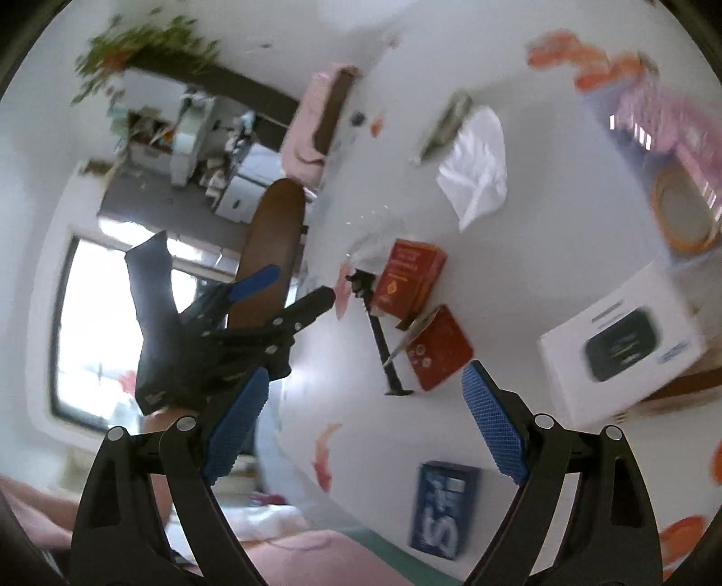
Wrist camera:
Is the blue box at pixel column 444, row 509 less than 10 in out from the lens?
Yes
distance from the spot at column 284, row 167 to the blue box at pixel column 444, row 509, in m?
Close to 0.719 m.
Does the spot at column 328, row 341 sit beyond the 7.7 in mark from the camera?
Yes
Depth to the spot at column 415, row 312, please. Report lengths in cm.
It's about 25.4 cm away.
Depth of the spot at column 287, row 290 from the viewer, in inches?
About 25.4 in from the camera.
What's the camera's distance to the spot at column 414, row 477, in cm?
Roughly 21.6 cm from the viewpoint.
